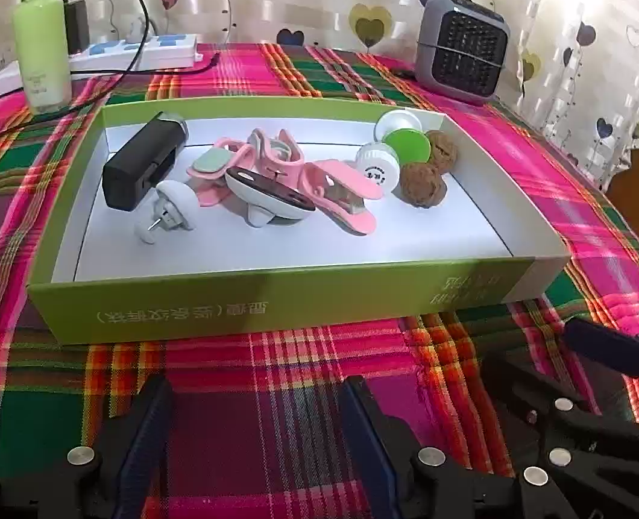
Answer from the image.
- Which has the larger distance to the camera, pixel column 134, row 81 or pixel column 348, row 251?
= pixel column 134, row 81
- Which has the larger distance to the camera, pixel column 363, row 135 or pixel column 332, row 228?
= pixel column 363, row 135
- Which has the larger distance to the camera, pixel column 161, row 352 or pixel column 55, row 31?
= pixel column 55, row 31
